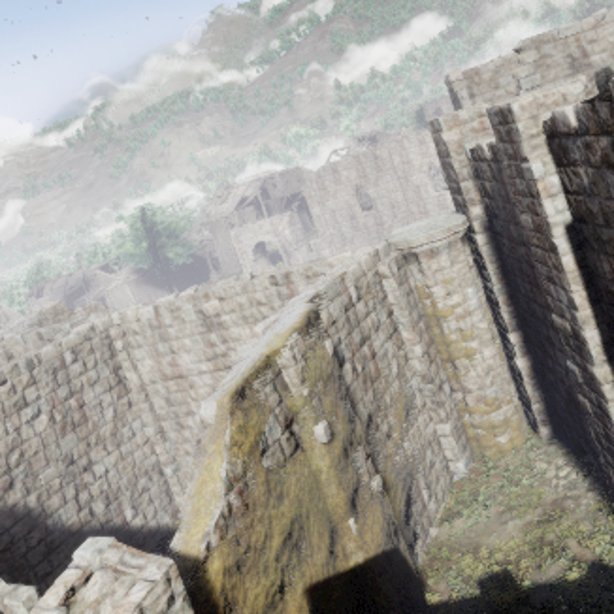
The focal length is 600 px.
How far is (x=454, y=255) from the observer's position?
48.6 feet

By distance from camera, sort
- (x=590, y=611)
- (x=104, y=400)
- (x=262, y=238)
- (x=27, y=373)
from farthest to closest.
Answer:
(x=262, y=238) → (x=104, y=400) → (x=27, y=373) → (x=590, y=611)

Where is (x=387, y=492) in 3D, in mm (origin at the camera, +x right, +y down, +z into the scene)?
(1712, 3700, 13097)

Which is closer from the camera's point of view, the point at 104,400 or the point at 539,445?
the point at 539,445

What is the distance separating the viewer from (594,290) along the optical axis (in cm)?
968

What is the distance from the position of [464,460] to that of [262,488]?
7.63m

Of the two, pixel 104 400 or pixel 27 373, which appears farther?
pixel 104 400

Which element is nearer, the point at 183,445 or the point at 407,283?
the point at 407,283

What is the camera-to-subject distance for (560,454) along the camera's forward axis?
48.6 ft

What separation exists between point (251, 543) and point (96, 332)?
1211 cm

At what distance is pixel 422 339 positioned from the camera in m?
15.2

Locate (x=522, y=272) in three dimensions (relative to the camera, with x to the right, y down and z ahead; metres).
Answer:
(4.87, -0.79, 13.17)

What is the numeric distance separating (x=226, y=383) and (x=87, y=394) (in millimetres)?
10475

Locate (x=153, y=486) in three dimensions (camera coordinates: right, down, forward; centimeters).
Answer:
(-461, 536, 2074)

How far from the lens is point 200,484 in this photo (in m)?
9.30

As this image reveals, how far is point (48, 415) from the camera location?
18.2 m

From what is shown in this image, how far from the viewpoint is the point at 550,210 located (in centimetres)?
939

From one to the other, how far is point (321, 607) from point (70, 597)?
417 centimetres

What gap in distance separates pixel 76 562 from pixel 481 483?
999 centimetres

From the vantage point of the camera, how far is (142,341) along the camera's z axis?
20.0m

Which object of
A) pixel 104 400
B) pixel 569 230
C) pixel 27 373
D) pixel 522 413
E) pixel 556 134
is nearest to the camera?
pixel 556 134

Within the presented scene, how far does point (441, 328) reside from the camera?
1539 cm

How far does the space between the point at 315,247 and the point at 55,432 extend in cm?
4409
